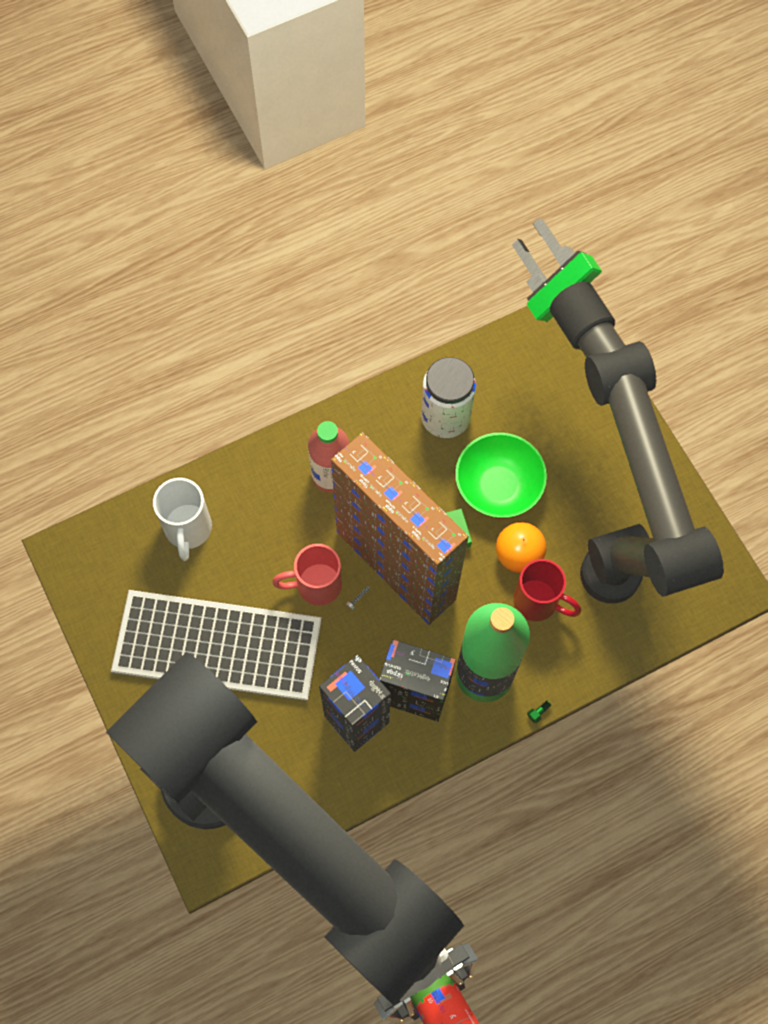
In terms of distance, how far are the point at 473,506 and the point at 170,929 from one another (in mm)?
1117

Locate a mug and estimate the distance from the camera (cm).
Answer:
(180, 508), 216.0 cm

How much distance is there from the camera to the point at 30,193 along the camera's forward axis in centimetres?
321.1

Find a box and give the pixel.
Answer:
[417, 679]

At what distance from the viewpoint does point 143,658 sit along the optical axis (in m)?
2.066

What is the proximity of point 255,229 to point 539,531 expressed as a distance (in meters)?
1.392

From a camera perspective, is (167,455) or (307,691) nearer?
(307,691)

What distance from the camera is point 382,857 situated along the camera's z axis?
2694mm

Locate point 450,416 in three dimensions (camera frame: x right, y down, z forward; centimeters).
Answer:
(10.3, -14.9, 212.3)

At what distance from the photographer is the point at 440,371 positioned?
2.092 metres

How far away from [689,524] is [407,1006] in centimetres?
69.6

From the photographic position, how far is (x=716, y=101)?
3.312m

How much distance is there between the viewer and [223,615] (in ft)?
6.848

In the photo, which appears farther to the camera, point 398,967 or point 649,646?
point 649,646

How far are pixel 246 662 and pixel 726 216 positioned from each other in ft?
5.840

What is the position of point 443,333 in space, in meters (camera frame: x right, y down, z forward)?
(0.135, -0.404, 3.092)

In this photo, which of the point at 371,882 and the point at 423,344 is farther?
the point at 423,344

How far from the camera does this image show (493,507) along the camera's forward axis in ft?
7.083

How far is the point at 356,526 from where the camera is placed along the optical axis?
2019 mm
